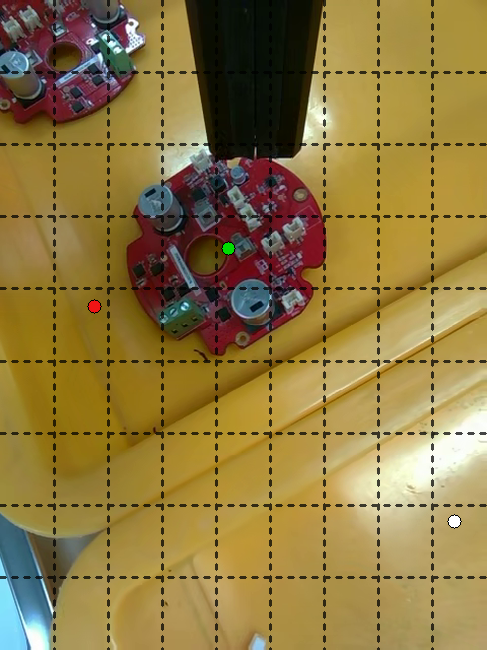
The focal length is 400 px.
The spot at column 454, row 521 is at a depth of 15.4 cm.
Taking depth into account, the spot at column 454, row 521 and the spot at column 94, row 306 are 17.8 cm apart.
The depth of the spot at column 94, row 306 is 18.7 cm.
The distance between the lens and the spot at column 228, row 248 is 17.8 cm.
